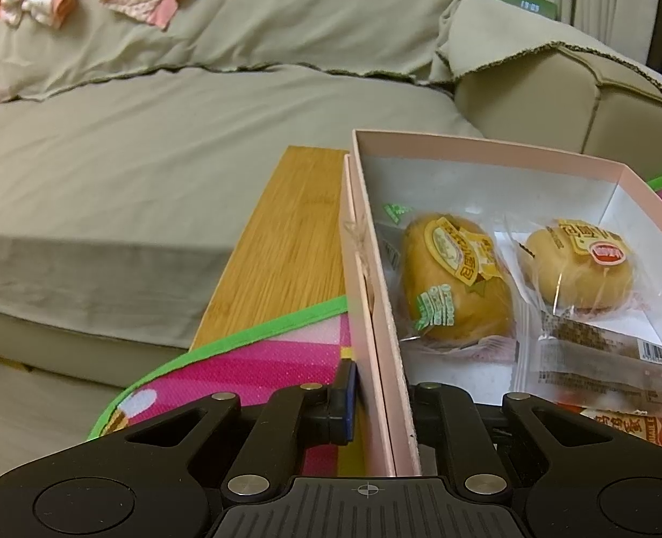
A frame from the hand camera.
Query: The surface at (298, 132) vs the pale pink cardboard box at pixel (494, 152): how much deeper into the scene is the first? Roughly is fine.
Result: 325 millimetres.
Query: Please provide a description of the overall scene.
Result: A black two-fingered gripper is positioned at the side wall of an open box holding individually wrapped food items. The box stands on a wooden surface partly covered by a vividly patterned cloth or mat. A sofa draped in a plain fabric cover occupies the background.
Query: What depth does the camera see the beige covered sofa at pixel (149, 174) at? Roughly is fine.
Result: 456 millimetres.
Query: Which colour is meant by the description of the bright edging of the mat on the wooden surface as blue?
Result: Green
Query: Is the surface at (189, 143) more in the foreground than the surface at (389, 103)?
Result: Yep.
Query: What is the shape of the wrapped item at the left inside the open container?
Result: A rounded oval.
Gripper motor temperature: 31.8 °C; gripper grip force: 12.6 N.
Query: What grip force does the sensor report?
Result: 12.6 N.
